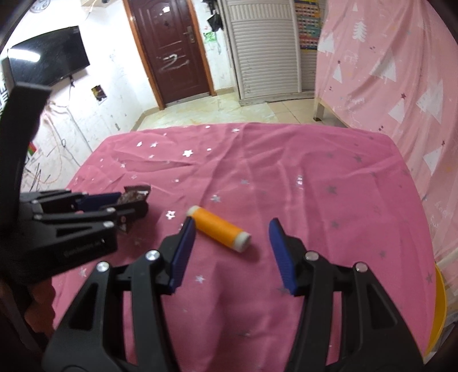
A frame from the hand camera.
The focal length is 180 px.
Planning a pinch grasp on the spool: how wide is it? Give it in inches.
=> Approximately 0.7 in.
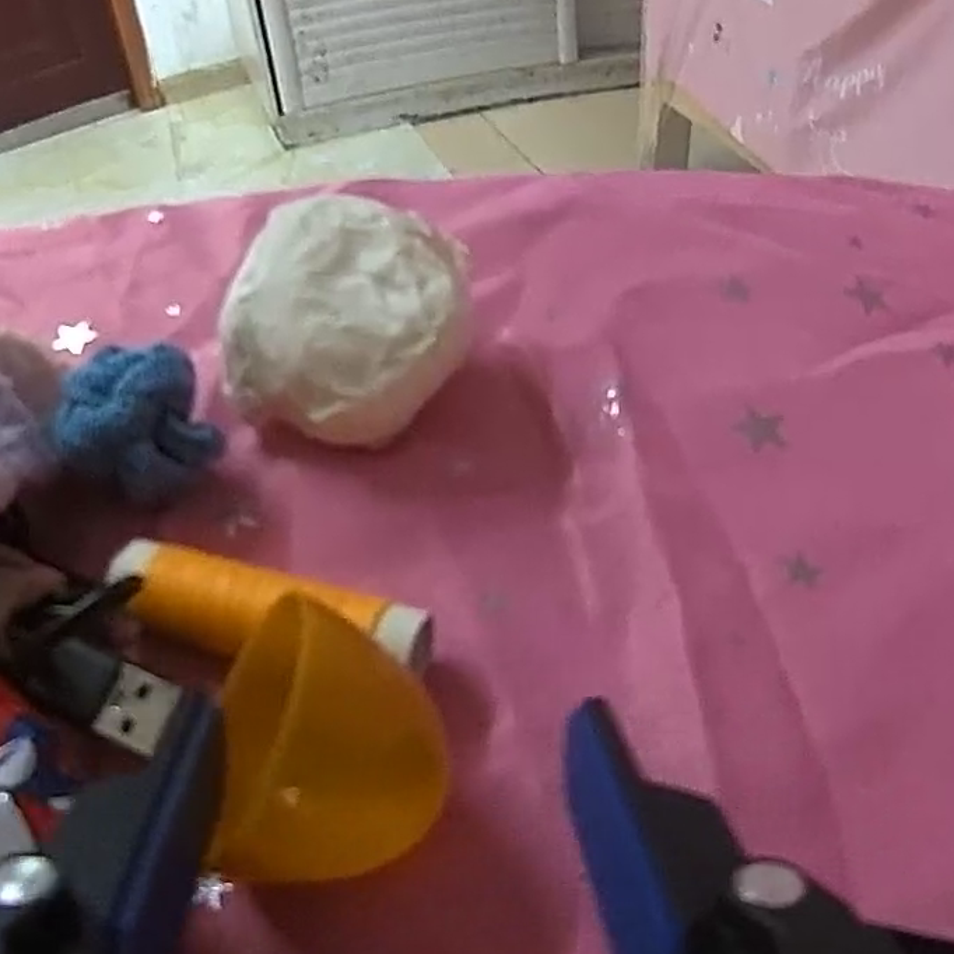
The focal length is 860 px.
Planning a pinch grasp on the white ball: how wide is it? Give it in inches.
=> Approximately 2.0 in.
